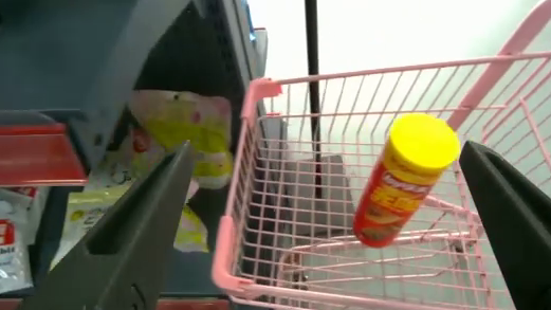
Looking at this photo, is pixel (x=3, y=52) farther from the camera than pixel (x=168, y=20)? Reply YES or NO.
=> NO
distance camera pixel (x=434, y=131)
Answer in metres. Leave out the unit.
=> 0.322
Say whether pixel (x=530, y=34) is located less than 0.8 m from the camera that shot this. Reply YES or NO.
=> YES
Give me the range from the camera to pixel (x=198, y=279). Answer in metres. Leave out the unit.
=> 0.544
What's the camera depth reading for pixel (x=109, y=2) (metres)? Leave out the unit.
=> 0.267
Depth of pixel (x=463, y=50) from the viewer (metres)? Leave out the unit.
=> 1.664
